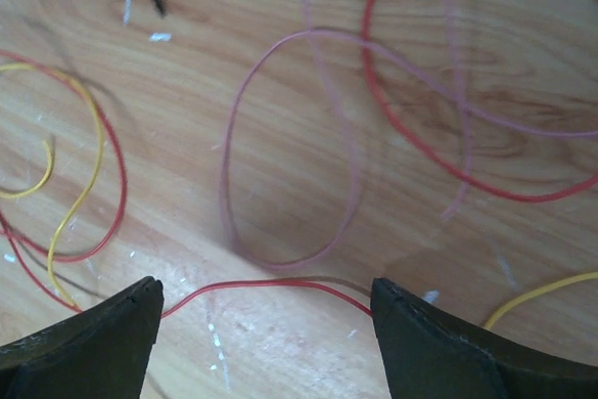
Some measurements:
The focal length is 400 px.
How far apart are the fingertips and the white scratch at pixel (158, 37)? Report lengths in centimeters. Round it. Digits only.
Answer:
11
